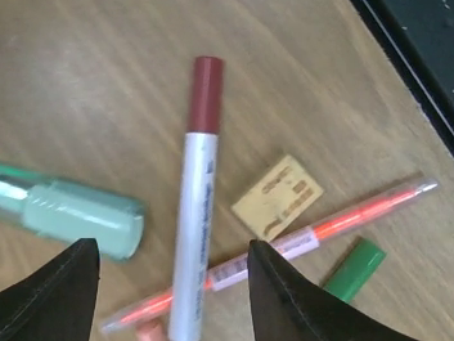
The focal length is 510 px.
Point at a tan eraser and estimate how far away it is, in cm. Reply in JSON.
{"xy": [286, 191], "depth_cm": 20.4}
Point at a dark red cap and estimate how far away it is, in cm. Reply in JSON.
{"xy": [208, 68], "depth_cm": 20.2}
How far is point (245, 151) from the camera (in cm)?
21.4
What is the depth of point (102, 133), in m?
0.214
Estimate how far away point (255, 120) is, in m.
0.211
